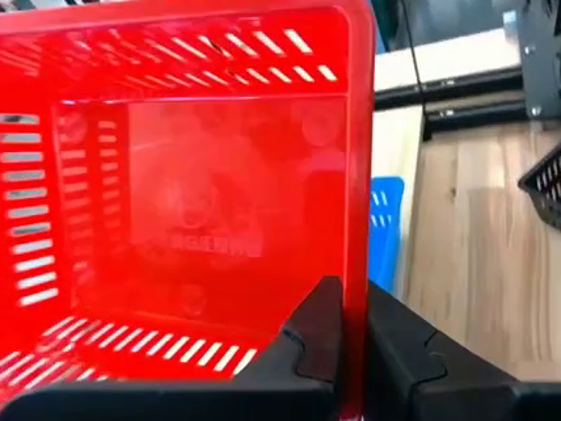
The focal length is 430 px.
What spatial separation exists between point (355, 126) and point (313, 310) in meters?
0.037

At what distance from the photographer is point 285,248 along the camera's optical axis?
168 mm

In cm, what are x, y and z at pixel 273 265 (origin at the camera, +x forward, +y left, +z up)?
(17.1, 0.2, -2.2)

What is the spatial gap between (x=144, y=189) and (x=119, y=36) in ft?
0.287

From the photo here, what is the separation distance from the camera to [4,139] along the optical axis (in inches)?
7.34

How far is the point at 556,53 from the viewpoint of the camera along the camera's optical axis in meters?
0.436

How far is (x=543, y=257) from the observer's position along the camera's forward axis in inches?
13.21

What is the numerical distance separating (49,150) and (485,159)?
393 millimetres

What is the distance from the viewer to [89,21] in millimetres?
106

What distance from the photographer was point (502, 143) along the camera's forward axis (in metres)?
0.432

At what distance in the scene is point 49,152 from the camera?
0.200m

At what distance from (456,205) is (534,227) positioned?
74 millimetres

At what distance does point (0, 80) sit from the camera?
0.166 meters

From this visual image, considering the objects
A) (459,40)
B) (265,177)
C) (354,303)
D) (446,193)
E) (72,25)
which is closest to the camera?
(354,303)

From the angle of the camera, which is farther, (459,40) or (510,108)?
(459,40)

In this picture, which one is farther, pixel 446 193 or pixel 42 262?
pixel 446 193

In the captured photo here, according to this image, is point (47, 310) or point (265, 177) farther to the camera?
point (47, 310)

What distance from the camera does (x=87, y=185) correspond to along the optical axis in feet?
0.653

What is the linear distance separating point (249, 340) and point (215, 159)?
7.5 centimetres

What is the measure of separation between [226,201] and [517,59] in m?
0.474

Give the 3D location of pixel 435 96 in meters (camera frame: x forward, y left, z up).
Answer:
(0.505, -0.189, 0.138)

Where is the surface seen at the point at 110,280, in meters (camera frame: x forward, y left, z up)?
(0.200, 0.077, -0.032)

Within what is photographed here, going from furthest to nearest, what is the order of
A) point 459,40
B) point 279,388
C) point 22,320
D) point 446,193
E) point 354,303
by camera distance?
point 459,40
point 446,193
point 22,320
point 354,303
point 279,388
